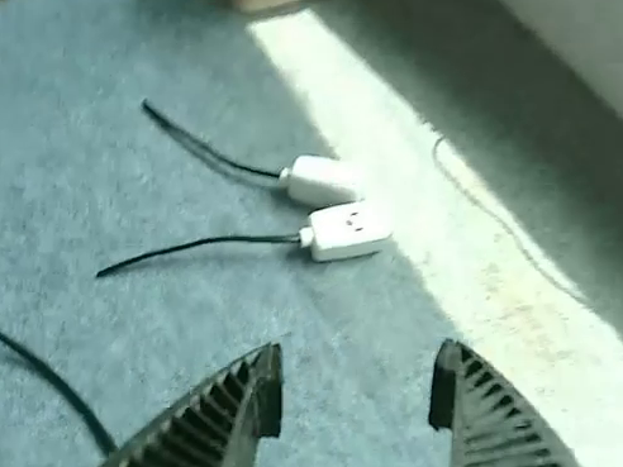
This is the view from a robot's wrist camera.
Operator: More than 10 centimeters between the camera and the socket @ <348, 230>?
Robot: Yes
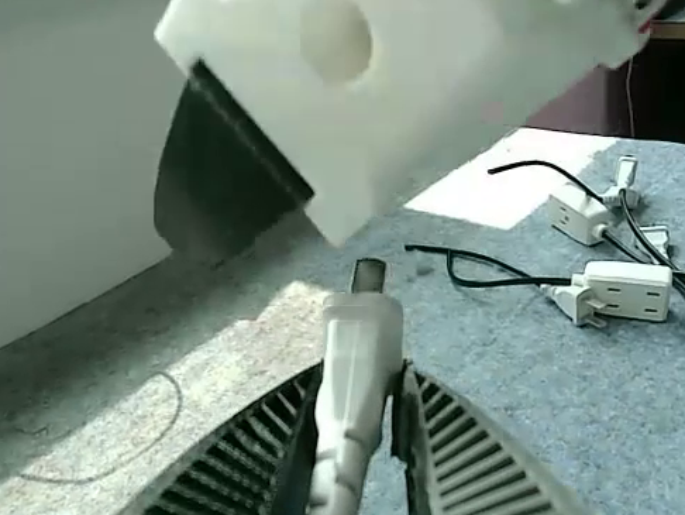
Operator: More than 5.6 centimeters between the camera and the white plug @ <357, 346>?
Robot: Yes
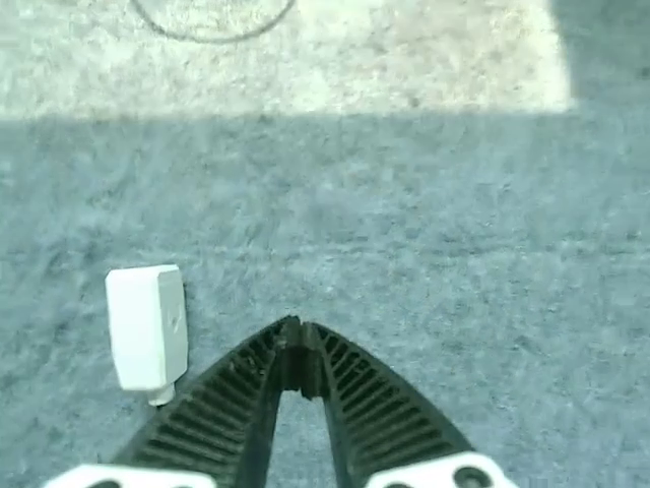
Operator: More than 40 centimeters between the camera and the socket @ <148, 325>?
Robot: No
